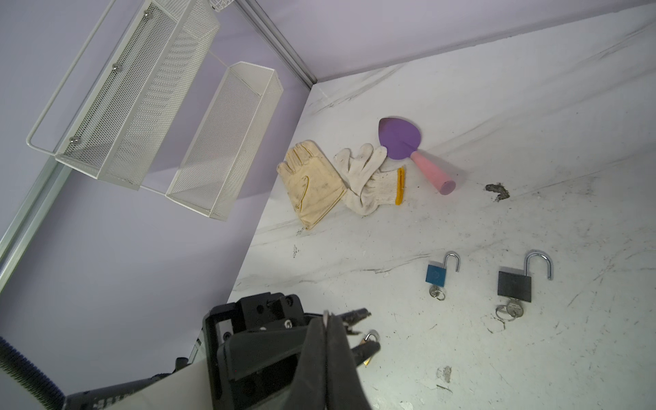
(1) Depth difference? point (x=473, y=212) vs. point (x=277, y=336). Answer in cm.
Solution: In this image, point (x=473, y=212) is behind point (x=277, y=336) by roughly 21.8 cm.
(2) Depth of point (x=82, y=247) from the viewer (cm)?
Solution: In camera coordinates, point (x=82, y=247) has a depth of 43.3 cm.
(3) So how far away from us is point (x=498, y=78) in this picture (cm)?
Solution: Along the camera's viewing axis, point (x=498, y=78) is 39.0 cm out.
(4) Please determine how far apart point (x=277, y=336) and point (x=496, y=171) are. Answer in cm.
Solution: The distance of point (x=277, y=336) from point (x=496, y=171) is about 37.4 cm.
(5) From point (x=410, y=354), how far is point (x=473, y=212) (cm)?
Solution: The Euclidean distance from point (x=410, y=354) to point (x=473, y=212) measures 21.5 cm.
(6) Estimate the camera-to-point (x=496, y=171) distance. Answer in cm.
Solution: From where the picture was taken, point (x=496, y=171) is about 34.5 cm away.
